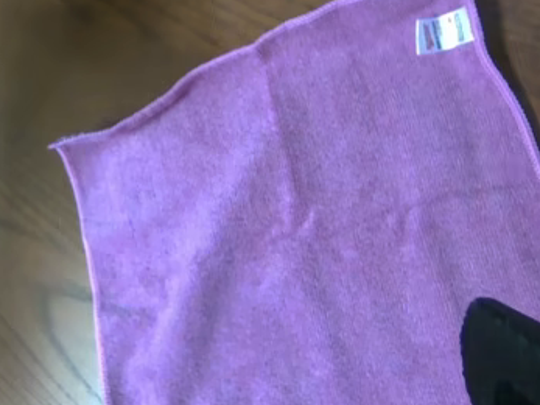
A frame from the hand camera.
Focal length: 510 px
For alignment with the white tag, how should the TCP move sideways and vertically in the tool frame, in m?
The offset is 0.148 metres right and 0.012 metres up.

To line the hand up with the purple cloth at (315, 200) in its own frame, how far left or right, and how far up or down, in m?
In the end effector's frame, pointing the fingers straight at the purple cloth at (315, 200) calls for a shift of 0.069 metres right and 0.089 metres down.

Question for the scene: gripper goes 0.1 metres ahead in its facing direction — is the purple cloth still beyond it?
Yes

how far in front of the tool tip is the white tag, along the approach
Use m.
Something like 0.248 metres.

